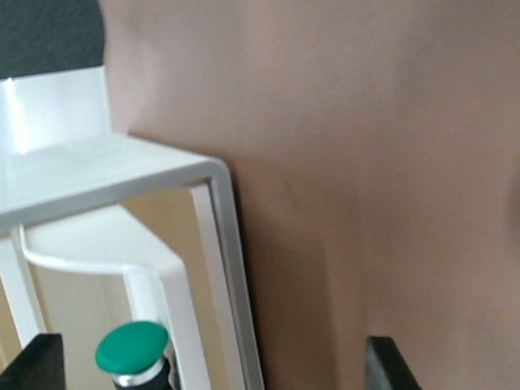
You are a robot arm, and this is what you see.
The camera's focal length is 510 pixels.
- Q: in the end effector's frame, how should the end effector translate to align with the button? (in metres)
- 0.046 meters left, 0.050 meters down
